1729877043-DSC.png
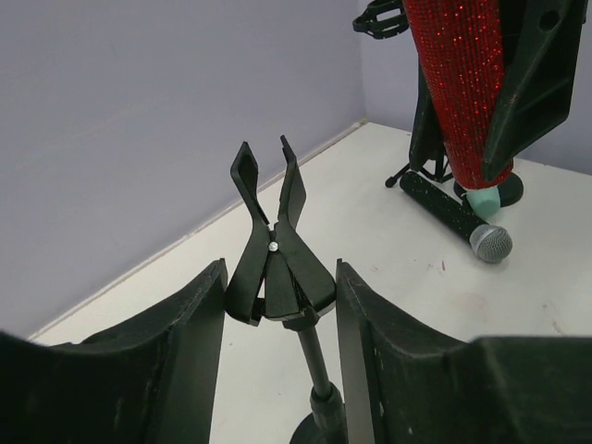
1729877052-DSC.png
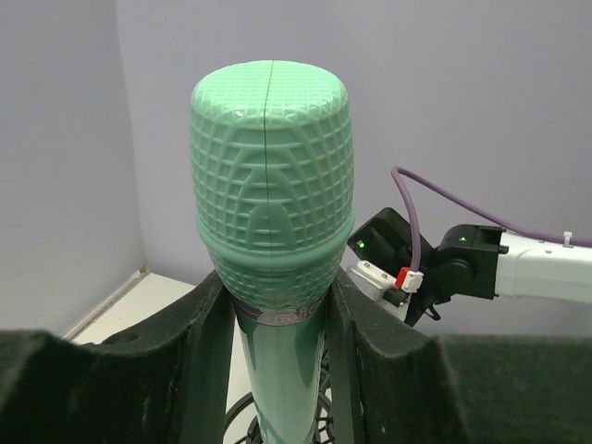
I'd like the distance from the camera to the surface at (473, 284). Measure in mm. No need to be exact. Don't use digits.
three hundred seventy-five millimetres
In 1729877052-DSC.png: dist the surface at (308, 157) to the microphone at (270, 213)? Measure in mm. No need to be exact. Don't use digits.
sixteen millimetres
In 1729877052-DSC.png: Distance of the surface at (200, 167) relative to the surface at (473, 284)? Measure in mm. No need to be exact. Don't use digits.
three hundred sixty-two millimetres
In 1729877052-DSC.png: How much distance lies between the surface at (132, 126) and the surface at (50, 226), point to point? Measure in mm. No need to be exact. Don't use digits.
two hundred fifty-three millimetres
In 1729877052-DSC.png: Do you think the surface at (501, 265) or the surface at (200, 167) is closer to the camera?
the surface at (200, 167)
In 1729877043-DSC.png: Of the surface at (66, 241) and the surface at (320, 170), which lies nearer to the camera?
the surface at (66, 241)
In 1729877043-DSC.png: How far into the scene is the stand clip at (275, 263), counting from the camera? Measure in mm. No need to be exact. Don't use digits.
one hundred forty-four millimetres
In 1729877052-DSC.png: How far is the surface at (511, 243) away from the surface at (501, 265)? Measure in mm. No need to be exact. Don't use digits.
twenty-eight millimetres
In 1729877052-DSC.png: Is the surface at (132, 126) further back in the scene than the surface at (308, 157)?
yep
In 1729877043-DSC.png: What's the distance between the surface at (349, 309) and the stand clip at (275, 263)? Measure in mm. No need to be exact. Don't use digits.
forty-eight millimetres
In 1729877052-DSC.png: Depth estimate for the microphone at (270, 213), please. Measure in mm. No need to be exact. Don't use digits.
eighty-seven millimetres
